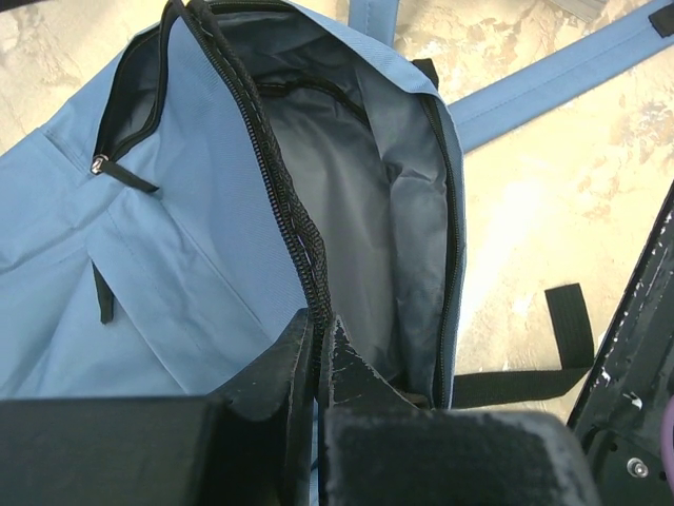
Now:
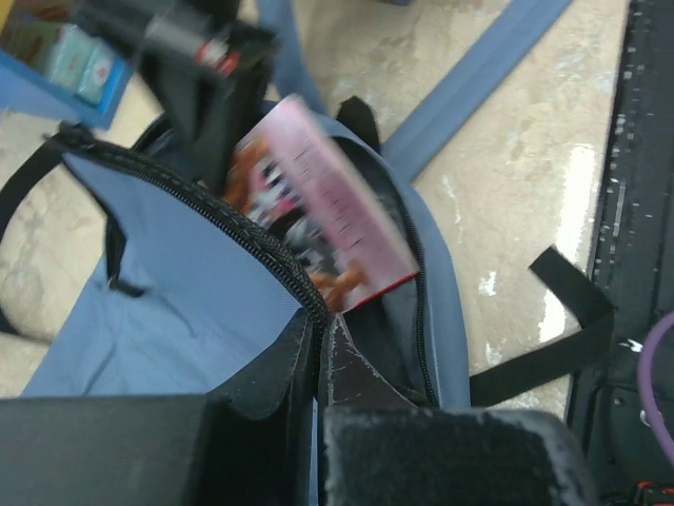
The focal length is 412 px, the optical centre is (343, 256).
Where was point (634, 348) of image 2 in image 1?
[634, 402]
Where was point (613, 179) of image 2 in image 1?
[659, 243]
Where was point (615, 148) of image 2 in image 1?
[669, 215]
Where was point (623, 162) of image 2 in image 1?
[672, 230]
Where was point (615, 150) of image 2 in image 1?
[669, 217]
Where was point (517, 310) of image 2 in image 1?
[542, 337]
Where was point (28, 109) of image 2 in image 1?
out of view
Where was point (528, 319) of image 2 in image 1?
[549, 349]
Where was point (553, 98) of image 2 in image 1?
[630, 147]
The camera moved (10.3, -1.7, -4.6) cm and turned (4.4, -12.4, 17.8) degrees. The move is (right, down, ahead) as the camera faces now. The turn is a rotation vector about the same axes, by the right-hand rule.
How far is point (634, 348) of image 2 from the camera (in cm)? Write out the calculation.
In image 1: (634, 402)
Lens distortion: small
Corrected for the turn = (634, 402) rotated by (-4.4, 12.4, -17.8) degrees = (853, 338)
Shift in x = 853 - 634 = 219 px
Pixels from centre = 853 - 343 = 510 px
Depth = (focal length × move right - pixels from centre × move ahead) / shift = (412 × 10.3 - 510 × (-4.6)) / 219 = (4243.6 - (-2346)) / 219 = 6589.6 / 219 = 30.1 cm
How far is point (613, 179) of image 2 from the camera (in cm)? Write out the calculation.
In image 1: (659, 243)
Lens distortion: small
Corrected for the turn = (659, 243) rotated by (-4.4, 12.4, -17.8) degrees = (806, 143)
Shift in x = 806 - 613 = 193 px
Pixels from centre = 806 - 343 = 463 px
Depth = (focal length × move right - pixels from centre × move ahead) / shift = (412 × 10.3 - 463 × (-4.6)) / 193 = (4243.6 - (-2129.8)) / 193 = 6373.4 / 193 = 33.0 cm
